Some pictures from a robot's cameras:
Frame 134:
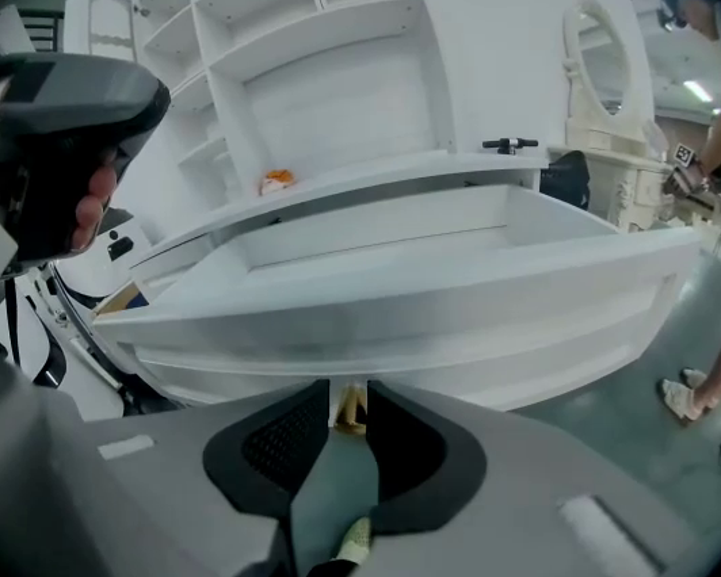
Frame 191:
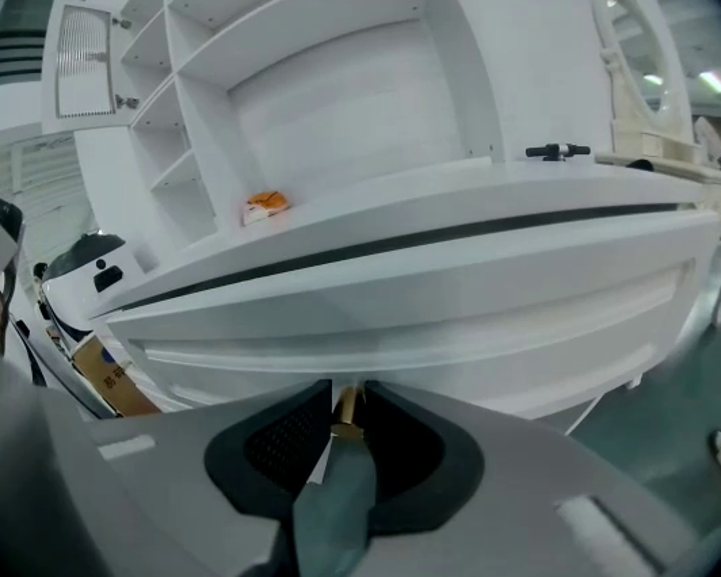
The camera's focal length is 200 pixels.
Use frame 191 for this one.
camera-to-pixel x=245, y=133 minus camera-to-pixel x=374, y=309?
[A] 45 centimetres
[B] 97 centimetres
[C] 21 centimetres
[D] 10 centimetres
A
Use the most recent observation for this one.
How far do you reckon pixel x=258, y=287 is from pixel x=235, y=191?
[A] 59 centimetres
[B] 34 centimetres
A
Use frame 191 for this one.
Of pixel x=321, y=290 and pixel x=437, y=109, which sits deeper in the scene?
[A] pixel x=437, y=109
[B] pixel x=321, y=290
A
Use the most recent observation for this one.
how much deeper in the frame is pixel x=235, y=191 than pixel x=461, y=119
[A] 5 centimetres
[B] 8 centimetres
B
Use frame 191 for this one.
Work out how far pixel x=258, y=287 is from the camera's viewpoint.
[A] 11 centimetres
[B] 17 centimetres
A
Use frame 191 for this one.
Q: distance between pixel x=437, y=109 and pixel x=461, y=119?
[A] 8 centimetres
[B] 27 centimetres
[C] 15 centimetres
A
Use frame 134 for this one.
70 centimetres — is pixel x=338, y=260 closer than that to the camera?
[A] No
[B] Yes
B
